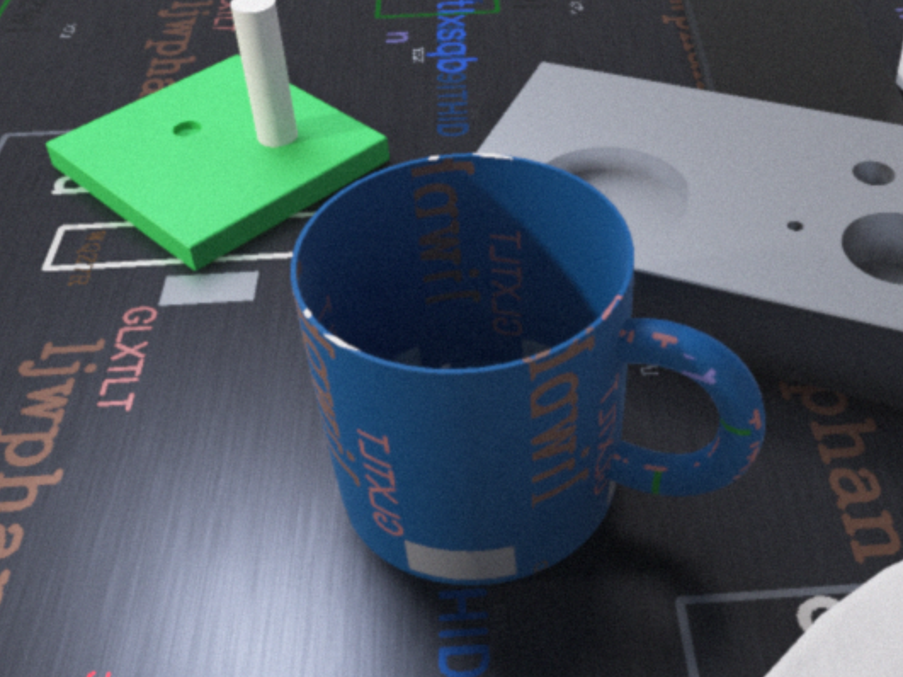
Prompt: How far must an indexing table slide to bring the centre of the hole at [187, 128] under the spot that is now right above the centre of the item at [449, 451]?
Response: about 182 millimeters

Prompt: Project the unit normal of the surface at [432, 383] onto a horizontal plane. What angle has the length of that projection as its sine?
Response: about 90°

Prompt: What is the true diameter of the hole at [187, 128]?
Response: about 10 millimeters

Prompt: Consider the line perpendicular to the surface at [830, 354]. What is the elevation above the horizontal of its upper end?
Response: about 0°

